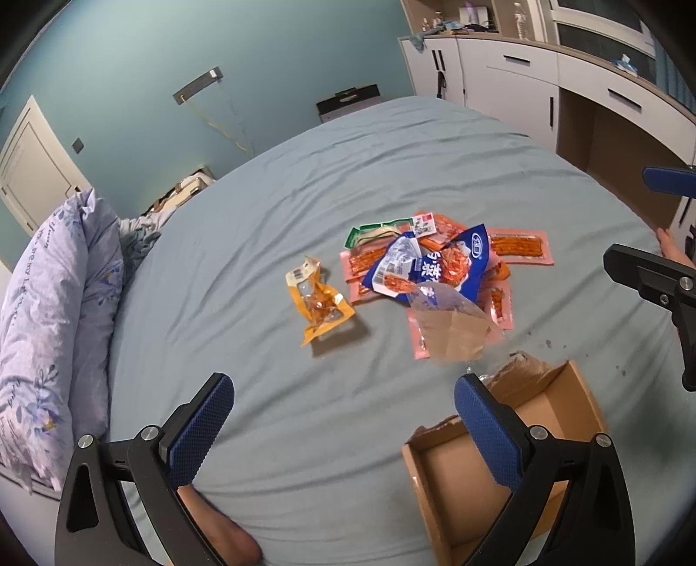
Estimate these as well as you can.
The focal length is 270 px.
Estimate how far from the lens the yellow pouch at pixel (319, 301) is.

38.1 centimetres.

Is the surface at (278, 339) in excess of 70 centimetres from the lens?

No.

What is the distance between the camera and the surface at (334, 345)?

36.1 centimetres.

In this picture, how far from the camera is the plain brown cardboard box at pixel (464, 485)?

21.3 centimetres.

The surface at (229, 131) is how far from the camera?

158.8 centimetres.

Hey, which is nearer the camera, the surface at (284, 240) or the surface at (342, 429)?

The surface at (342, 429).

